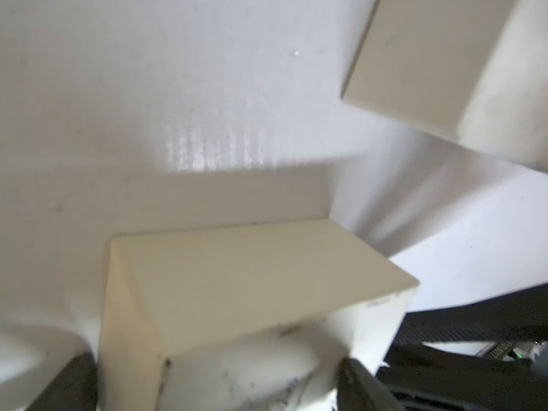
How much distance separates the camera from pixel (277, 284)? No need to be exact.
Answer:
Maybe 9 cm.
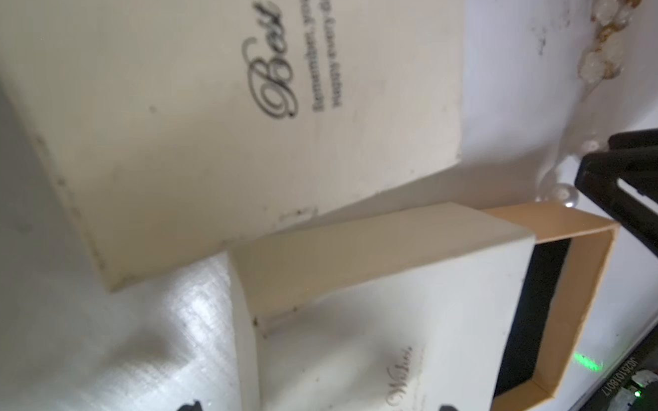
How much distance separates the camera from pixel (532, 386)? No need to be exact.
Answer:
Maybe 18 cm.
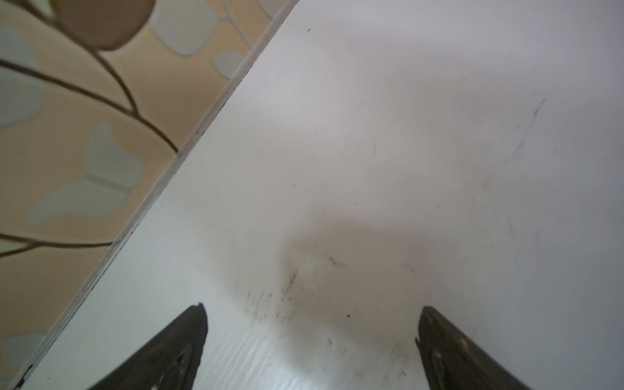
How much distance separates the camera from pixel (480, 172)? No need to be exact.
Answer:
Maybe 13 cm.
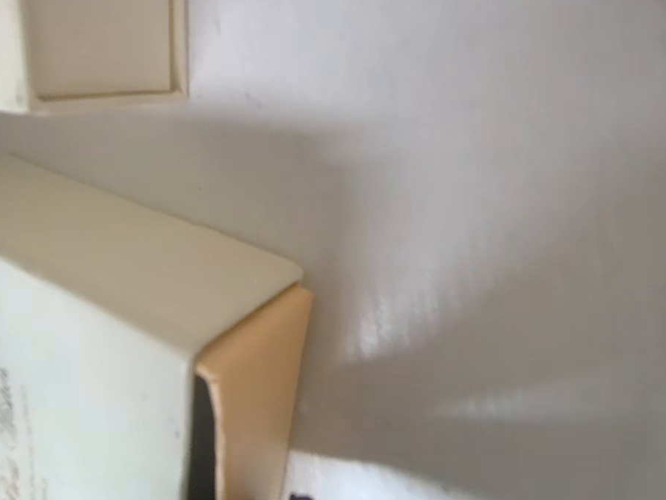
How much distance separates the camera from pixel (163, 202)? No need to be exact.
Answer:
Maybe 10 cm.
